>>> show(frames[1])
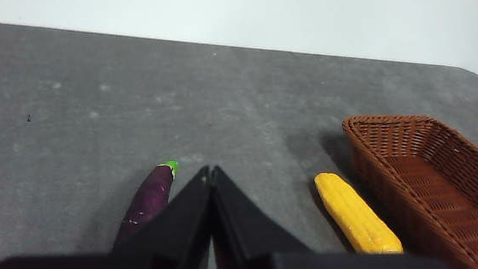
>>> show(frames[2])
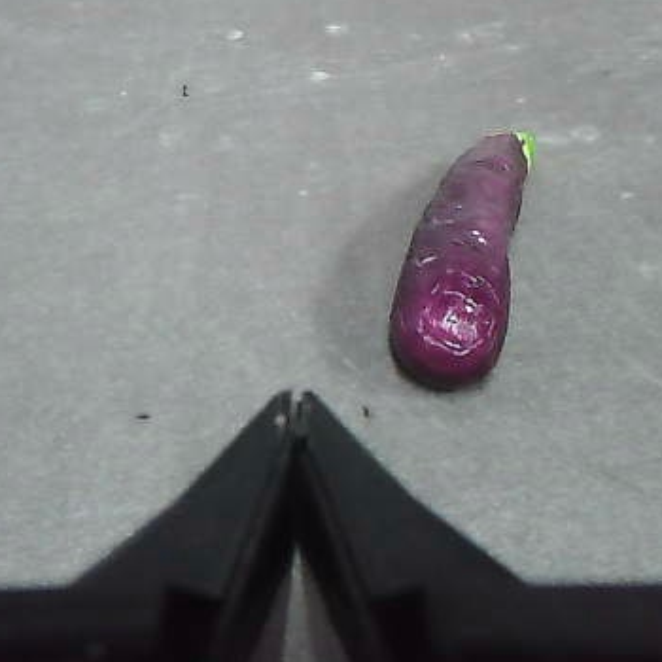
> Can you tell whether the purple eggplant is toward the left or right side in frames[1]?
left
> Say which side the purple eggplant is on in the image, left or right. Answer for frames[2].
right
